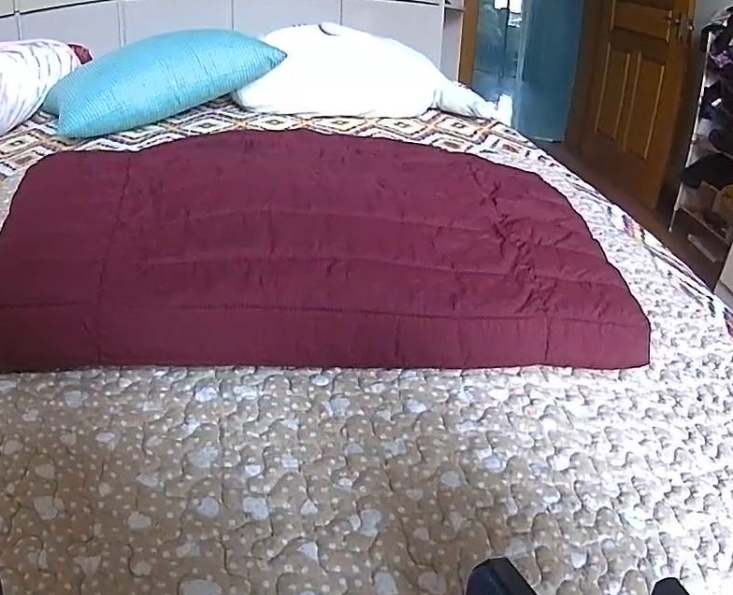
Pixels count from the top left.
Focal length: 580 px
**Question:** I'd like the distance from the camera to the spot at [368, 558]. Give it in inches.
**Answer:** The spot at [368, 558] sits about 10.5 inches away.

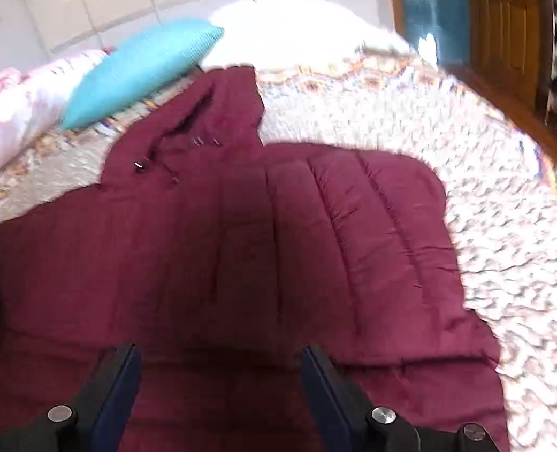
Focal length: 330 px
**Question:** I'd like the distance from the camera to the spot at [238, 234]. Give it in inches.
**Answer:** The spot at [238, 234] sits about 9.3 inches away.

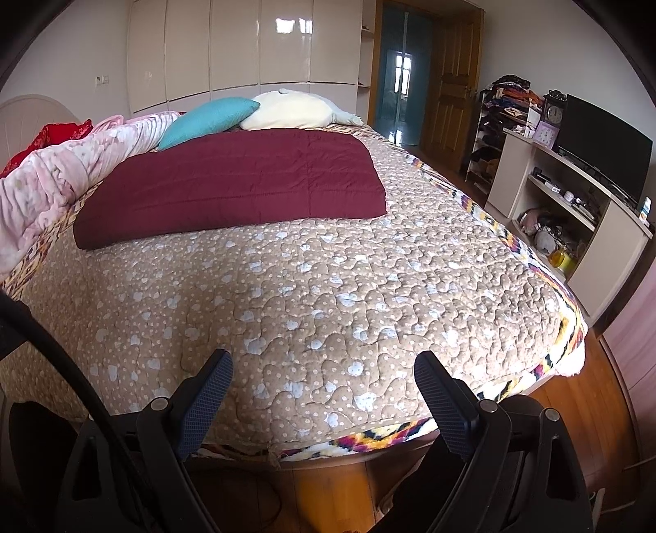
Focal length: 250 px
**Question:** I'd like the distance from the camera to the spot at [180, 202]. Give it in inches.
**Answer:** The spot at [180, 202] sits about 11.1 inches away.

